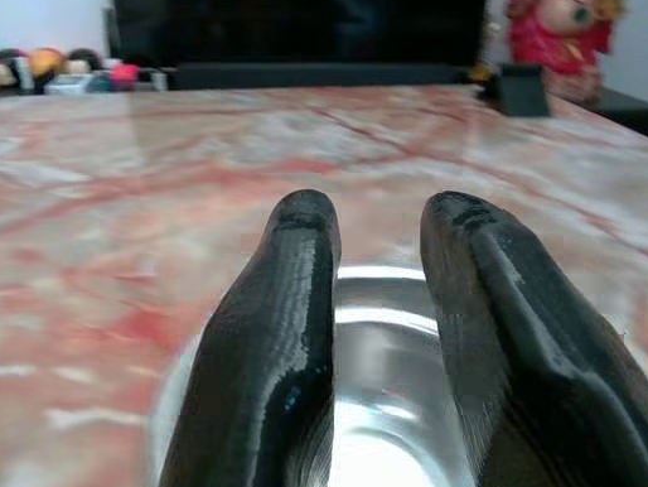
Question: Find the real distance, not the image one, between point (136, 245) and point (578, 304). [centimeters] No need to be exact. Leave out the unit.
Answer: 34

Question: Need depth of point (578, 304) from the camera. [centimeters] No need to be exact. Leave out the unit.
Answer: 7

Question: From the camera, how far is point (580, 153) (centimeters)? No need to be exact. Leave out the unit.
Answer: 55

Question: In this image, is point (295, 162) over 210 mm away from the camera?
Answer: Yes

